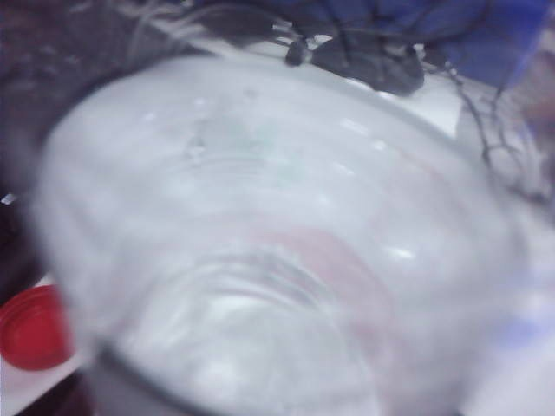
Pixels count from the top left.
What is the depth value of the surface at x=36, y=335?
14.5 cm
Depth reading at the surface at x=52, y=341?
14.6 cm
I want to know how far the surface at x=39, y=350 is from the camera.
14.2 cm
